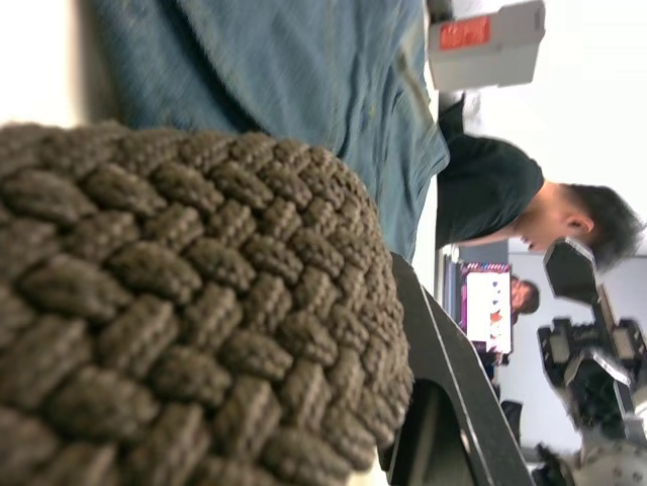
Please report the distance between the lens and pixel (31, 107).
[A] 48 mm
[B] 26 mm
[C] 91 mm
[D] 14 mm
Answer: C
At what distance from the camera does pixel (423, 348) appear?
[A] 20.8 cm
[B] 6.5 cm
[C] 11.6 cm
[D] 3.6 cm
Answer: B
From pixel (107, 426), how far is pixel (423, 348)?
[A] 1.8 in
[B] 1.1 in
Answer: A
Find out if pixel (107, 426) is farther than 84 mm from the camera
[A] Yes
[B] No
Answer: B
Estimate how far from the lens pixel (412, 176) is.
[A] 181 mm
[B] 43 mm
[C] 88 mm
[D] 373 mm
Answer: D
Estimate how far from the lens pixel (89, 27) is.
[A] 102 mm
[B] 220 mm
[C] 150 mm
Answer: A
